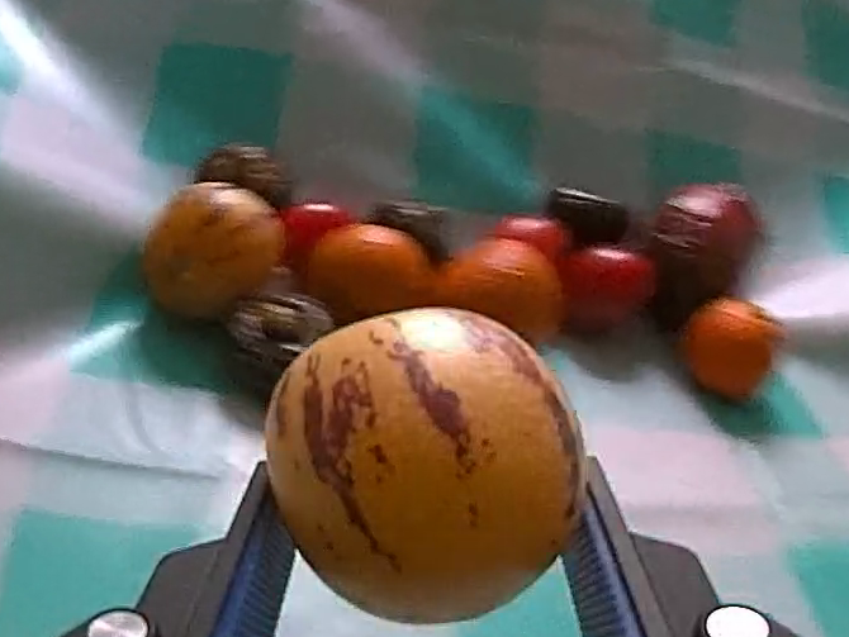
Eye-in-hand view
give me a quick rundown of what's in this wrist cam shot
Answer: A gripper is holding a round yellow fruit with purple streaks. Behind it, a loose group of orange, red, yellow and dark round produce sits on a green and white checked cloth. The background items are a bit blurry.
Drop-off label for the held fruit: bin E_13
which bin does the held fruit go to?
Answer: Bin E_13
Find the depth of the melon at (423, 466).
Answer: Roughly 91 millimeters.
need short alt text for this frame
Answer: A gripper holds a yellow, purple-streaked fruit above a checked cloth with assorted colorful produce.
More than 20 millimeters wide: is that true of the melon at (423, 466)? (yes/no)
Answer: Yes.
